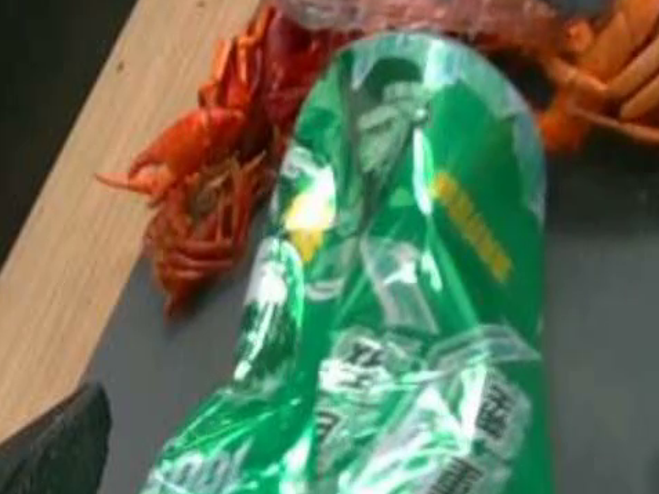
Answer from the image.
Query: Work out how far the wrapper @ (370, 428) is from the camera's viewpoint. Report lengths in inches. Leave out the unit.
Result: 5.0
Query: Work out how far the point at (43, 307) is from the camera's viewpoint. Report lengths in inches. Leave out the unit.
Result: 12.9
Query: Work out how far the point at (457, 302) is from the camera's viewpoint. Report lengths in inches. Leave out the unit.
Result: 5.3
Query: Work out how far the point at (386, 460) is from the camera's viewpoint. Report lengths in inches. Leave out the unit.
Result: 4.9
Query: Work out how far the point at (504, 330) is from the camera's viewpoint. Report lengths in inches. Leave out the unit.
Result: 5.6
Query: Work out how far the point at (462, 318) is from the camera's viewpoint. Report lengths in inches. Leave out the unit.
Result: 5.3
